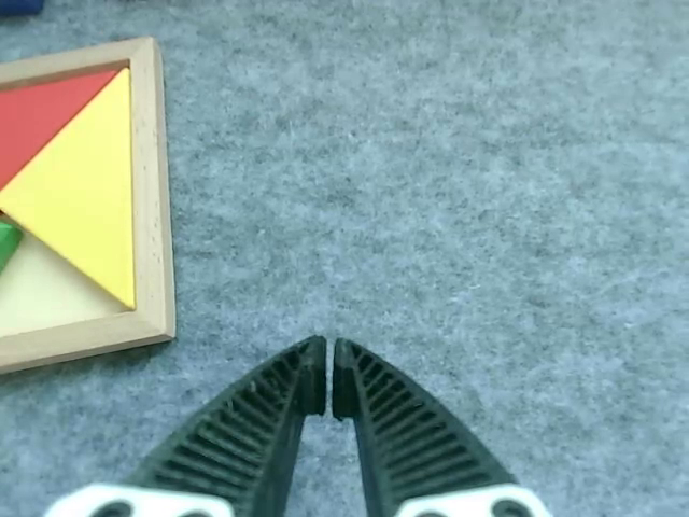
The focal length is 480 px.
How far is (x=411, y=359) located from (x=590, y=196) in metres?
0.083

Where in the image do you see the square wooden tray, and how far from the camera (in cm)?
(151, 194), 16.9 cm

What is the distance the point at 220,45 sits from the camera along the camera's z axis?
0.656ft

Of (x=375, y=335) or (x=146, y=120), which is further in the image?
(x=146, y=120)

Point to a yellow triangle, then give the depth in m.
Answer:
[75,205], 0.167 m

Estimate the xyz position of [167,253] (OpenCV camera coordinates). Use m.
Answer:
(-0.064, -0.002, 0.165)

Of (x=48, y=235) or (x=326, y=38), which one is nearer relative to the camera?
(x=48, y=235)

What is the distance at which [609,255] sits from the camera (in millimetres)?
159

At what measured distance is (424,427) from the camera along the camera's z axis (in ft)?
0.308

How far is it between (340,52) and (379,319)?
0.358 ft

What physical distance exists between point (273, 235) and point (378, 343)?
2.06 inches

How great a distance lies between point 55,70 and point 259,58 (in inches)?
3.11

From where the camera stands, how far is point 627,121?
176 millimetres

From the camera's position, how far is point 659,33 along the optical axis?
0.188 m

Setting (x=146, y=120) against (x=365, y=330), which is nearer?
(x=365, y=330)

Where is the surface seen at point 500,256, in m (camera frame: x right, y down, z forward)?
(0.047, -0.001, 0.161)

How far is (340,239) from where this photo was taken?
16.7cm

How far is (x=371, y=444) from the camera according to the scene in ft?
0.295

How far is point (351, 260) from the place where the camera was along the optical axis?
6.49 inches
